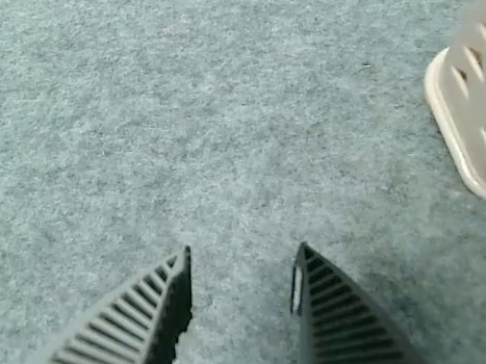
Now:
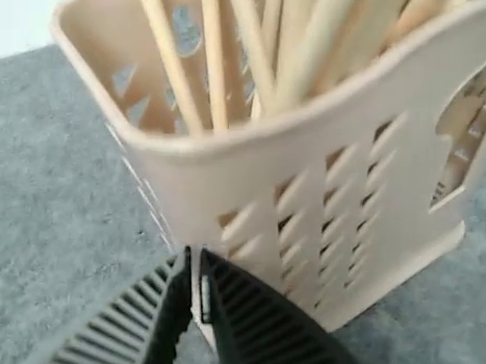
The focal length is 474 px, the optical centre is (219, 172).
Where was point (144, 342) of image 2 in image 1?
on the gripper
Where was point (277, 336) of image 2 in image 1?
on the gripper
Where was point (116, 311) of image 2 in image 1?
on the gripper
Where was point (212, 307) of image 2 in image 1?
on the gripper
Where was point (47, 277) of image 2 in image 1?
[253, 84]
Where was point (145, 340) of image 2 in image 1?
on the gripper
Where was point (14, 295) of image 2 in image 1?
[216, 92]
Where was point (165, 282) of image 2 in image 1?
on the gripper
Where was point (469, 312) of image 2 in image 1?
out of view
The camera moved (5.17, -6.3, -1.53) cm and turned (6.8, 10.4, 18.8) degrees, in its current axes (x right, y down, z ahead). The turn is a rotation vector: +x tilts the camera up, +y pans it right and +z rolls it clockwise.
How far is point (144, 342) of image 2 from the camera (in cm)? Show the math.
Same point in image 1: it moves with the camera, so can't triangulate
Estimated depth: about 9.2 cm
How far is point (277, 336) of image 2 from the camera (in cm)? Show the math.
Same point in image 1: it moves with the camera, so can't triangulate
Estimated depth: about 9.3 cm
